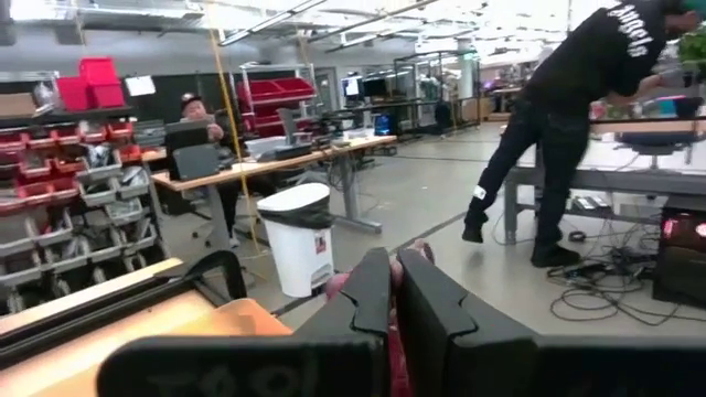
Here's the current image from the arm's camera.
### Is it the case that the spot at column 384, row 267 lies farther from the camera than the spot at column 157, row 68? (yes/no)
No.

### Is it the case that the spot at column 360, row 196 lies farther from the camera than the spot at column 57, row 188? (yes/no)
Yes.

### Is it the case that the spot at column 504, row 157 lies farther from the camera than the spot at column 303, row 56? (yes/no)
No.

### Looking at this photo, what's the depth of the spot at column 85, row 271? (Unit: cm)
179

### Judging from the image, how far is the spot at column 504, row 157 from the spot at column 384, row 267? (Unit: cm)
228

